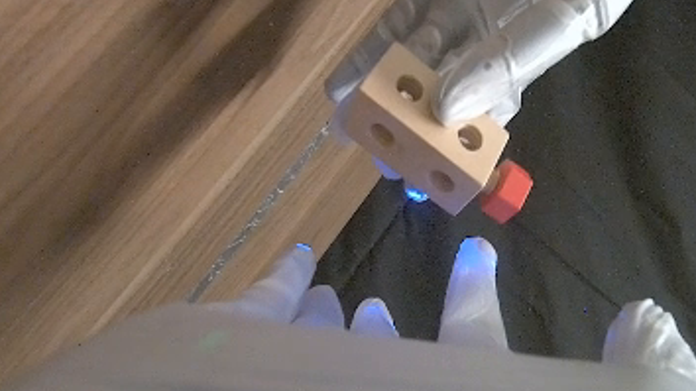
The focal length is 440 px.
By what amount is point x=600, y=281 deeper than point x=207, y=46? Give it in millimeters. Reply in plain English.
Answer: by 377 mm
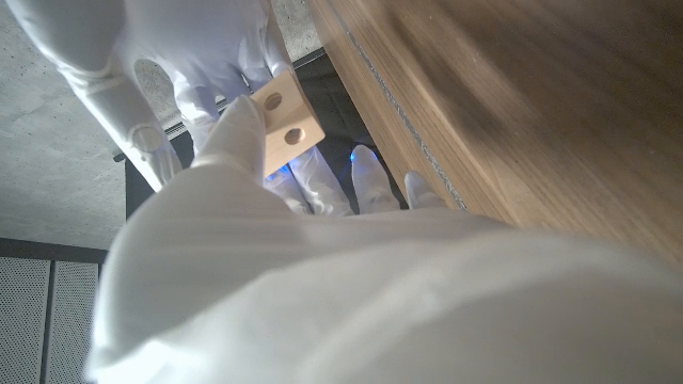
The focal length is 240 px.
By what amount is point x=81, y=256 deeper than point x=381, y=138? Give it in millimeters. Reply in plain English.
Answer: by 736 mm
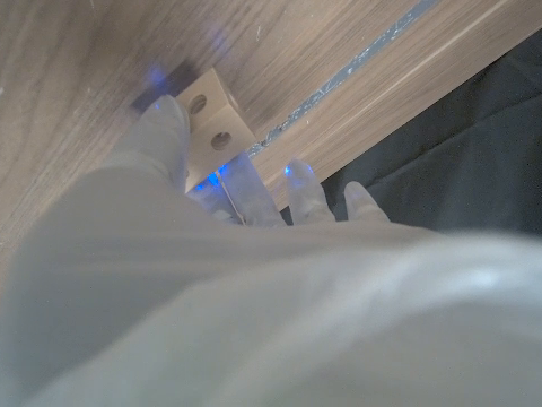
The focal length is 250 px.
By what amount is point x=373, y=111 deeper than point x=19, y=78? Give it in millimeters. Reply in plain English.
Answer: by 219 mm
